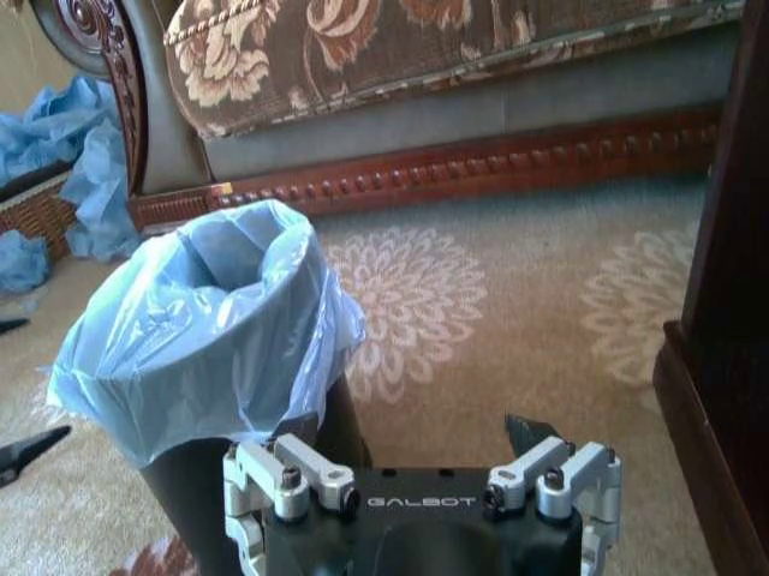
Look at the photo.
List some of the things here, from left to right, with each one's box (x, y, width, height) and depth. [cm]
1. brown wicker basket: [0, 172, 76, 90], 123.5 cm
2. blue plastic bag: [0, 230, 50, 64], 113.0 cm
3. brown floral sofa: [31, 0, 712, 227], 72.2 cm
4. blue plastic bag: [49, 200, 315, 267], 29.6 cm
5. blue plastic bag: [59, 120, 82, 142], 111.8 cm
6. dark wooden furniture: [130, 104, 591, 125], 68.5 cm
7. black trash can: [139, 376, 232, 200], 33.5 cm
8. dark wooden furniture: [654, 0, 115, 576], 41.1 cm

